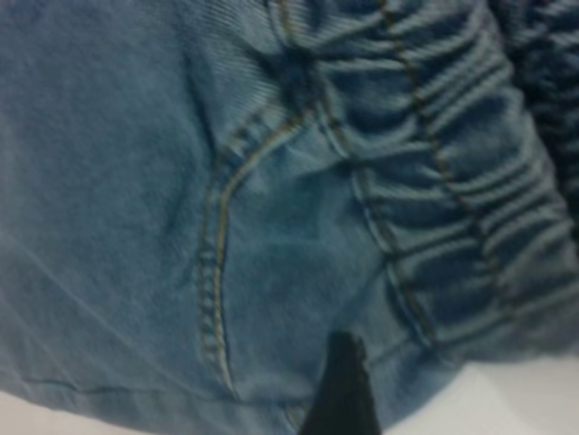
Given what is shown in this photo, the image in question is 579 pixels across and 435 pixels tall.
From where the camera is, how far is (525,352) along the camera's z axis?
119 mm

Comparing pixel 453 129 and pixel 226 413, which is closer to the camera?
pixel 453 129

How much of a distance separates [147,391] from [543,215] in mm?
172

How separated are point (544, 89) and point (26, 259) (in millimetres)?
212

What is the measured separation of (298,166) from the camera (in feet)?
0.465

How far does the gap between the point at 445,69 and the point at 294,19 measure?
0.037m

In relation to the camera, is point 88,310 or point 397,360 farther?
point 88,310

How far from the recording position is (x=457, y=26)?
0.110 m

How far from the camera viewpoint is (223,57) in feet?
0.479

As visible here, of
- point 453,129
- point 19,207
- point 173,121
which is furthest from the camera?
point 19,207

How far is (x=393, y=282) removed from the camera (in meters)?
0.134

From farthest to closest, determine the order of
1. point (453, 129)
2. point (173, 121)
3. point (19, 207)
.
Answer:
point (19, 207)
point (173, 121)
point (453, 129)

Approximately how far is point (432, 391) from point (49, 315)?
173 millimetres

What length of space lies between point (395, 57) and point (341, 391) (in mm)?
69

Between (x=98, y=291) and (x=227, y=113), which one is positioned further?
(x=98, y=291)

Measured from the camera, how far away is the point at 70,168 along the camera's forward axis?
0.204m

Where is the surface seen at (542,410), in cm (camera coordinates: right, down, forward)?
(6.7, 4.9, 14.5)

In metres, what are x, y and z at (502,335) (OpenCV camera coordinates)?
(0.047, 0.025, 0.121)

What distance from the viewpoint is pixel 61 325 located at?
240 millimetres

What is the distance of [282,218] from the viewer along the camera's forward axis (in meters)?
0.153

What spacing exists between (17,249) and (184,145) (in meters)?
0.117

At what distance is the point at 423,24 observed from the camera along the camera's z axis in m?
0.113

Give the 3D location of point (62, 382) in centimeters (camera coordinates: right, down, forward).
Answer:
(-10.5, 7.6, 26.3)
